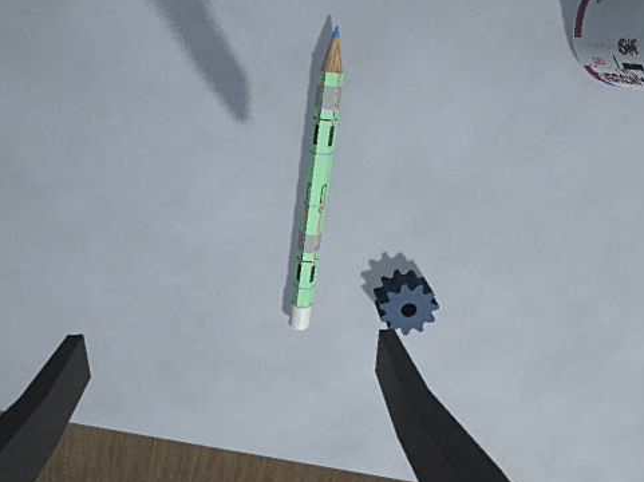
**Give the end-effector-frame move to the pencil at column 316, row 184, all three parts.**
To get to the pencil at column 316, row 184: 34 mm right, 29 mm up and 78 mm forward.

**Should the end effector go left or right so it's aligned with the gear at column 405, row 293?**
The answer is right.

**Should the hand be moved left or right to match up with the point at column 478, row 135?**
It's right for the point at column 478, row 135.

**Calculate the end-effector-frame translation, excluding approach, that aligns the gripper with the point at column 268, row 8.**
Shift it 13 mm right and 101 mm up.

